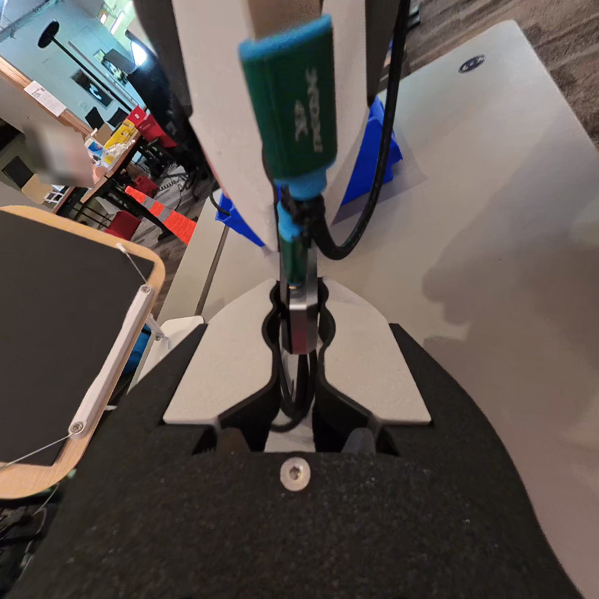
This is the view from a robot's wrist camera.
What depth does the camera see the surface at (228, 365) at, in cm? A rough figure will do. ~8cm
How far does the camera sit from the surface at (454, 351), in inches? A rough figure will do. ~9in
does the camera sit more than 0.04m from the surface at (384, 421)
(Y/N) Y
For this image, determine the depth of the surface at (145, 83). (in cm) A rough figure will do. ~203cm
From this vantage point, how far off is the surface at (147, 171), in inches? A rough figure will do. ~189in
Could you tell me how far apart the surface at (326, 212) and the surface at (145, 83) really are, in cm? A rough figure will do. ~287cm
